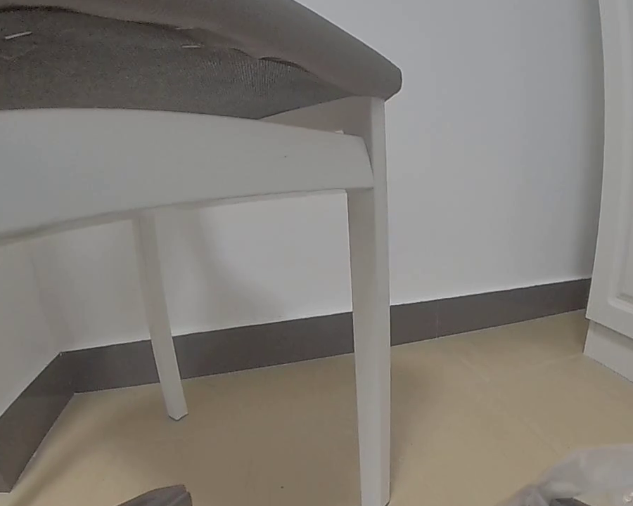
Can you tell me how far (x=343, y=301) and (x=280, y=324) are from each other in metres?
0.135

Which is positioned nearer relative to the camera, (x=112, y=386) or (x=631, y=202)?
(x=631, y=202)

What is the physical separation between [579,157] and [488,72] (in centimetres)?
33.7

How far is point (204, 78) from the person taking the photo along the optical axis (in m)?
0.195

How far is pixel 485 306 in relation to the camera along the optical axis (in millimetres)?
798

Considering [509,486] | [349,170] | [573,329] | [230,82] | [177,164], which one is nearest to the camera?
[177,164]

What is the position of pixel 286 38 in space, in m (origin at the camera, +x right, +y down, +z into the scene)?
(-0.014, -0.095, 0.152)

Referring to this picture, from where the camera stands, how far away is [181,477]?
16.41 inches

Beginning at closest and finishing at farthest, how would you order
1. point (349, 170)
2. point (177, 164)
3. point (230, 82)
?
point (177, 164)
point (230, 82)
point (349, 170)

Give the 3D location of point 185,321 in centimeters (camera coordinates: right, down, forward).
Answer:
(-25.4, 12.6, 67.4)

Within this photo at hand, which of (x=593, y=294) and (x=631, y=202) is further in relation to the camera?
(x=593, y=294)

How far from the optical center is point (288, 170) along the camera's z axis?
19.5 centimetres

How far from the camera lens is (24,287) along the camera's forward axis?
0.552 metres

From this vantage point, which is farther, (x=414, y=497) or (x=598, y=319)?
(x=598, y=319)

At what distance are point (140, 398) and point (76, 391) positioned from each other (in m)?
0.164

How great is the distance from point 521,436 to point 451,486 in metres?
0.151

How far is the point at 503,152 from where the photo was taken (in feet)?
2.419

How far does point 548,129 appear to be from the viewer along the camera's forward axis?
2.463ft

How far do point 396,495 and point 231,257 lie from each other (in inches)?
19.11

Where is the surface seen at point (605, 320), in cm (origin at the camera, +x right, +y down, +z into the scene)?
(55.9, 11.3, 56.5)

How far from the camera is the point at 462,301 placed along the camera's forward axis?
2.563ft

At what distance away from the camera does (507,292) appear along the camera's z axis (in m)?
0.804

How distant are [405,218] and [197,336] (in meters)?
0.472
